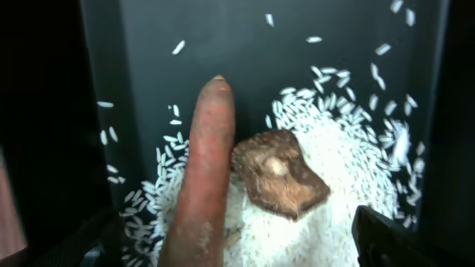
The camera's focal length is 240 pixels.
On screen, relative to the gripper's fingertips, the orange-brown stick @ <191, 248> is lower.
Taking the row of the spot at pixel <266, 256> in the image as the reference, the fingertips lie above it.
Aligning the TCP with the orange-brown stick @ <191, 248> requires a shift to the left.
